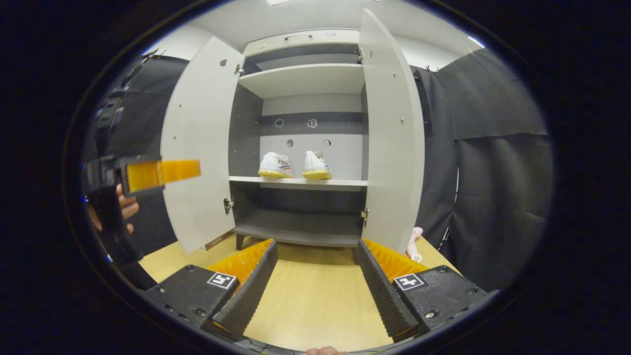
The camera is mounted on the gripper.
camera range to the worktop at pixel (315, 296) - 32 centimeters.
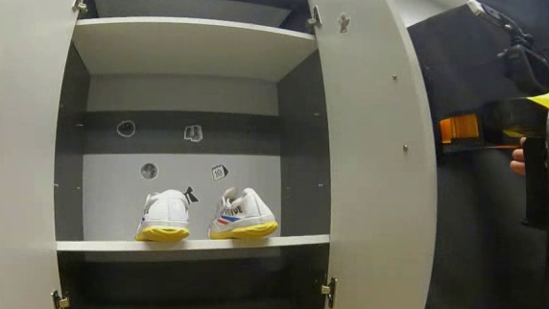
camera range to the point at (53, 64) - 35 centimeters.
